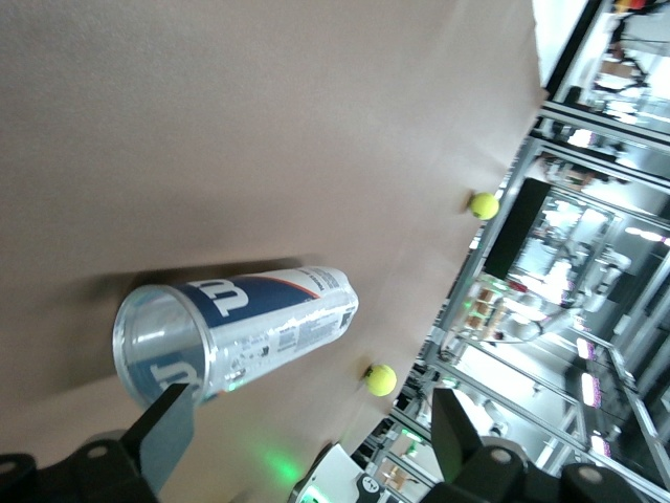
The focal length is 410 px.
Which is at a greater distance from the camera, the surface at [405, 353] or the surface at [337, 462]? the surface at [405, 353]
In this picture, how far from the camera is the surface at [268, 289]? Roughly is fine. 28 centimetres
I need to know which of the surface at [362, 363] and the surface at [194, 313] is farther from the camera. the surface at [362, 363]
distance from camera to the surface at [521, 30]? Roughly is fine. 71 centimetres
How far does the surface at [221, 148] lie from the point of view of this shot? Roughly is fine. 25 centimetres
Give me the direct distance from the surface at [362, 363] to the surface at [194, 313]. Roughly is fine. 65 centimetres
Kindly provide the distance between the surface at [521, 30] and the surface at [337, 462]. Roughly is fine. 93 centimetres
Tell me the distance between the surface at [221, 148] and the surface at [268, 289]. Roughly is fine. 10 centimetres
